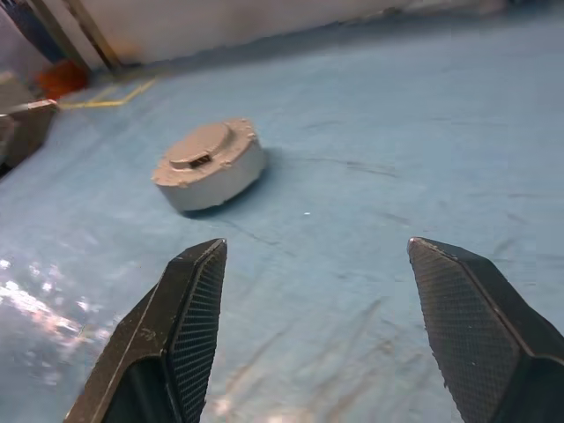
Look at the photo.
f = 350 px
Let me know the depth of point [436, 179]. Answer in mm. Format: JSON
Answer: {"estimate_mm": 223}
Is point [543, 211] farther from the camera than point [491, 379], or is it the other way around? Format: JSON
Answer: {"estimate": "point [543, 211]"}
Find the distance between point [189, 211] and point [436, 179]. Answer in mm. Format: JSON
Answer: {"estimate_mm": 196}
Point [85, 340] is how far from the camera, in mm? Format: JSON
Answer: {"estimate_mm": 229}
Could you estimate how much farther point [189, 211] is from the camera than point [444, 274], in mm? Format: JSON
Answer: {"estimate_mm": 217}
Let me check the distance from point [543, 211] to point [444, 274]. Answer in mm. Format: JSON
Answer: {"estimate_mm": 136}
